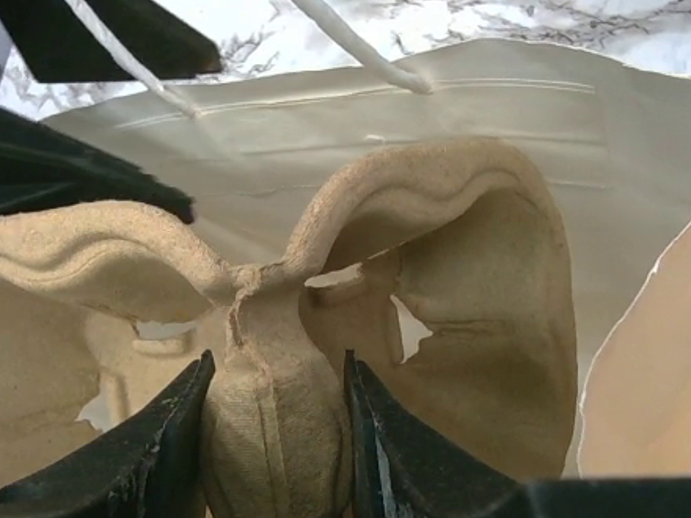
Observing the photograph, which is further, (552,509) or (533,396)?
(533,396)

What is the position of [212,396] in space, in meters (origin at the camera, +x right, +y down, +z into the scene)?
(-0.025, 0.026, 0.114)

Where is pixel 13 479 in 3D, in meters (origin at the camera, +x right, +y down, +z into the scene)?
(-0.085, 0.057, 0.150)

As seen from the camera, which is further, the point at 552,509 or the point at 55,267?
the point at 55,267

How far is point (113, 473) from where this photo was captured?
7.6 centimetres

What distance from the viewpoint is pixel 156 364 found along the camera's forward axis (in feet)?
0.527

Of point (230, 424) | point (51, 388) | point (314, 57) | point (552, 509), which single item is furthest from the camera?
point (314, 57)

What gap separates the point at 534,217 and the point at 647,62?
10.12 inches

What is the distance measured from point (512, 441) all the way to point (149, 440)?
0.118 meters

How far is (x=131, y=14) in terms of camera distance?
0.210m

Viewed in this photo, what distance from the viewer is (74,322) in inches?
6.24

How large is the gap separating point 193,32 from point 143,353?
122 mm

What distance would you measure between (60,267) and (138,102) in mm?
103

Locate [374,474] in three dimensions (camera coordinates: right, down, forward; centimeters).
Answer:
(0.4, 3.1, 8.8)

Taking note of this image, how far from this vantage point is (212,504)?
11.7 cm

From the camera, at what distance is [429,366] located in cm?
18.0

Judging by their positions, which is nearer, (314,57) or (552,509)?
(552,509)

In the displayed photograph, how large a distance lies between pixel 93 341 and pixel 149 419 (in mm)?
73

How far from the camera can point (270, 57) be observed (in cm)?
51.1

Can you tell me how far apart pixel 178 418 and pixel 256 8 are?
0.490m

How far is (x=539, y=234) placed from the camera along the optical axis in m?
0.164

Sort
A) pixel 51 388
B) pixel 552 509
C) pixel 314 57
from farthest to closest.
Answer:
pixel 314 57, pixel 51 388, pixel 552 509

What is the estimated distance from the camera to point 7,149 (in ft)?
0.509
